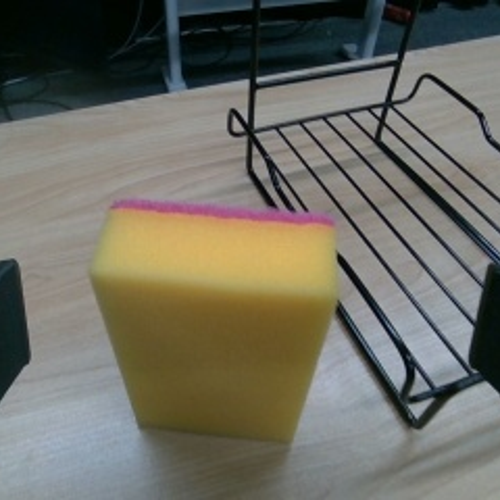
### which direction does the sponge need to be dragged to reach the rack at (x=357, y=165), right or left?
A. right
B. left
A. right

### Is the sponge narrower than 3.2 cm or not?
A. No
B. Yes
A. No

### Does sliding the rack at (x=357, y=165) across to the sponge bring it closer to the camera or take it farther from the camera?
A. farther
B. closer
B. closer

### In the image, to move the rack at (x=357, y=165) to the sponge, is the direction down or up?
A. up
B. down
B. down

